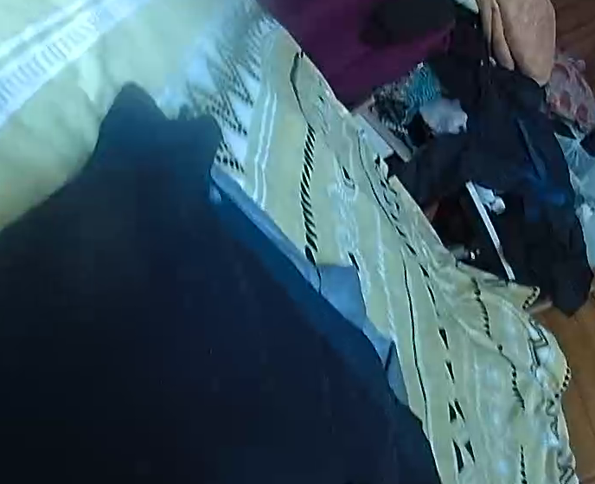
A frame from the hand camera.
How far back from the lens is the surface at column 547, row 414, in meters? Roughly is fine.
approx. 1.10 m
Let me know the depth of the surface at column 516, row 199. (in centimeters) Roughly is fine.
approx. 155 cm
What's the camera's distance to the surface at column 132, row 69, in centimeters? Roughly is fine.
approx. 33 cm
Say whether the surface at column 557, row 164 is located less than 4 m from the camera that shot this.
yes
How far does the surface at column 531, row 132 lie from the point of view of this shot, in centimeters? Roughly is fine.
approx. 157 cm
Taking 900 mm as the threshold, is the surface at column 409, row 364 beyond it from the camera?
no
